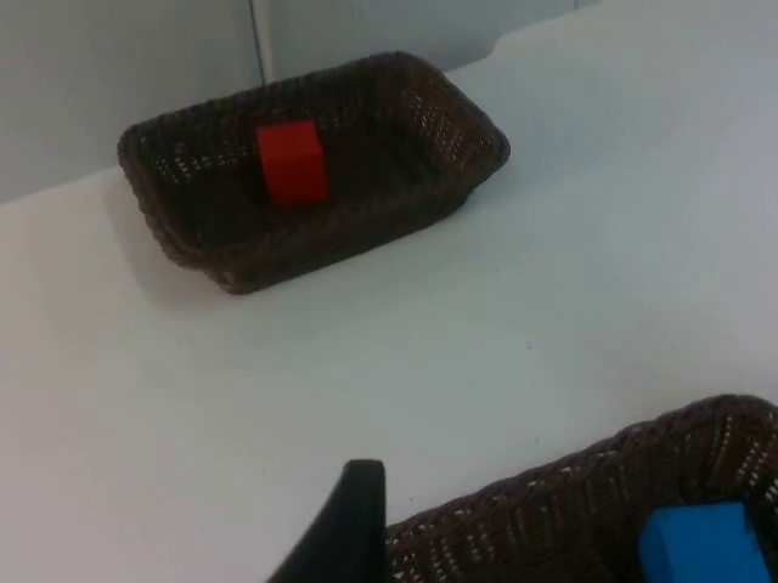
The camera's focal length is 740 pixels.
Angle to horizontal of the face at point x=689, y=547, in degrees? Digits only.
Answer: 3
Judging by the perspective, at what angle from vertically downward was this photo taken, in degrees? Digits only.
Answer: 42
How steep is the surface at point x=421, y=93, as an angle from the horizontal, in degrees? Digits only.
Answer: 65
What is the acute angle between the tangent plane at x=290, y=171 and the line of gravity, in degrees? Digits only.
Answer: 1
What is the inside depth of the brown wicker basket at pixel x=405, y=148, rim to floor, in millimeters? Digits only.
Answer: 59
